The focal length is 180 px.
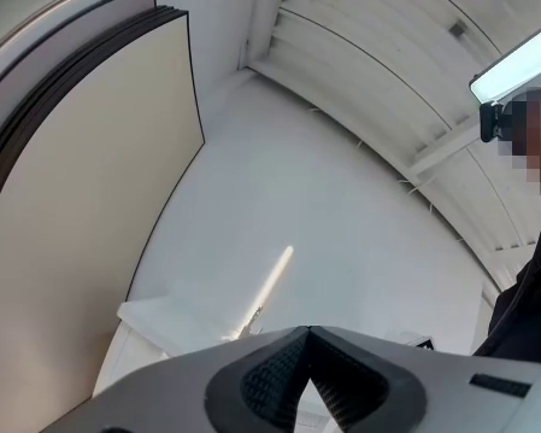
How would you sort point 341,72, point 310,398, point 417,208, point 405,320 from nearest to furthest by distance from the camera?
point 310,398
point 405,320
point 341,72
point 417,208

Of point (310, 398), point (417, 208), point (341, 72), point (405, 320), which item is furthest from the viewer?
point (417, 208)

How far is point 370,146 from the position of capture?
1.615 metres

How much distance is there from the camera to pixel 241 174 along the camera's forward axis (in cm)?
140.5

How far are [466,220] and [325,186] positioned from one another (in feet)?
6.538

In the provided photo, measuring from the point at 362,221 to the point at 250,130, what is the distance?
1.246 meters

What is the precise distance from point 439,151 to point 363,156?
74.2cm

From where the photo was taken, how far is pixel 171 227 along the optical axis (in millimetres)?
1197

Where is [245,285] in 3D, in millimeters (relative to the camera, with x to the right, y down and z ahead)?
(-175, 443, 1153)

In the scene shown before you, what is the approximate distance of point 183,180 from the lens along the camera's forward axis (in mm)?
1310

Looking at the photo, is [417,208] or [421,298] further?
[417,208]

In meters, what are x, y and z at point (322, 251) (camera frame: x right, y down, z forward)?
(0.383, 0.260, 1.306)

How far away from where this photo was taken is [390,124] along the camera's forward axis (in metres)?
1.477

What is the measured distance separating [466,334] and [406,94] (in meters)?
2.979

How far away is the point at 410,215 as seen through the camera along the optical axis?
1587mm

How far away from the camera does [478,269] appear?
1.583 metres

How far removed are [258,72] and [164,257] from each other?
6.635ft

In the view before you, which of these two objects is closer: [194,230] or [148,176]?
[148,176]

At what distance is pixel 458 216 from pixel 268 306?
2416mm

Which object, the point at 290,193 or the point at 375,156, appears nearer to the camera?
the point at 290,193

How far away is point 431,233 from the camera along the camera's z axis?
1577 mm

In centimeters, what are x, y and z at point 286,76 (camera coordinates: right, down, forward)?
(9.9, -141.9, 165.2)

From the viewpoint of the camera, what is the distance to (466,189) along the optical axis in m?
1.291
